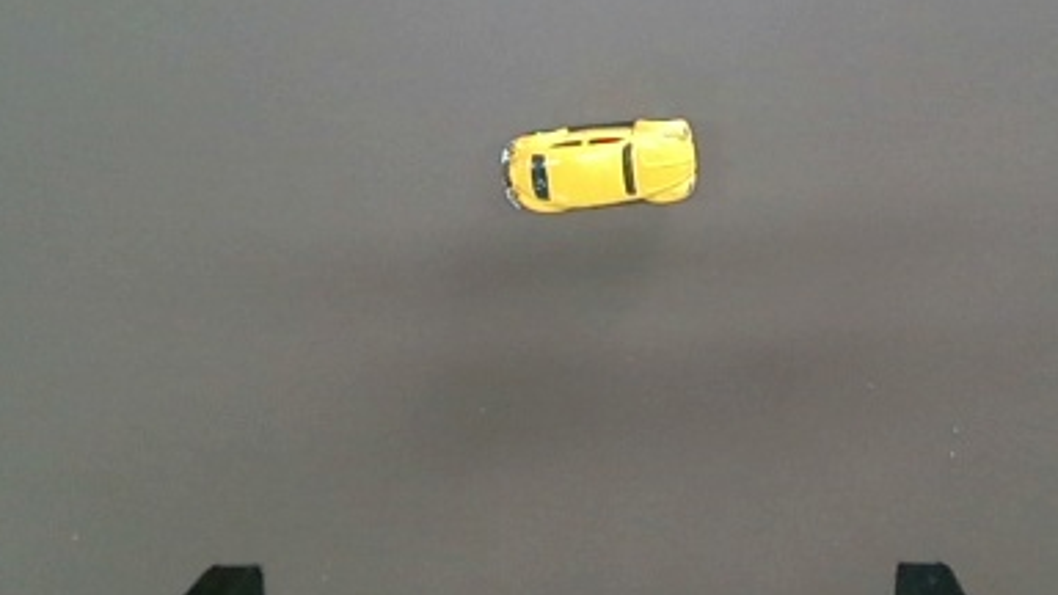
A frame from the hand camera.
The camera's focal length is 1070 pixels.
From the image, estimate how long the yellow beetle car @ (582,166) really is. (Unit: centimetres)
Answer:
10.9cm.
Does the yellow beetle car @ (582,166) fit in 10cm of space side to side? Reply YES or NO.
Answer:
YES.
